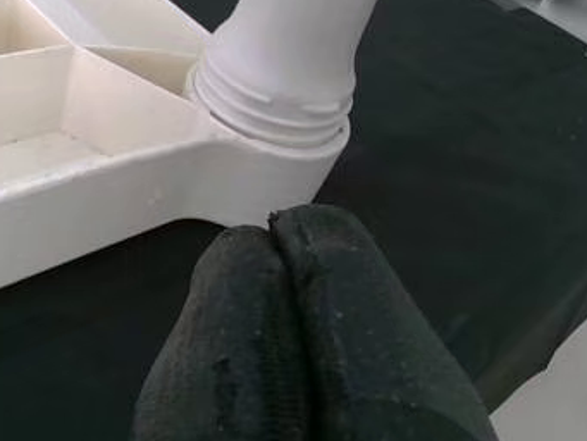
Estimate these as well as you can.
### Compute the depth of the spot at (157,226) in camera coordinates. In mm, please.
216 millimetres

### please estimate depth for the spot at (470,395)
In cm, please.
6.8 centimetres

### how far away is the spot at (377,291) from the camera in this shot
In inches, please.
2.9 inches

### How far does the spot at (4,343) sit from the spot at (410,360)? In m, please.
0.136 metres

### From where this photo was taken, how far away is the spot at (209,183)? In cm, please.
21.8 centimetres

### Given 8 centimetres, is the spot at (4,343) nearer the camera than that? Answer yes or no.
No

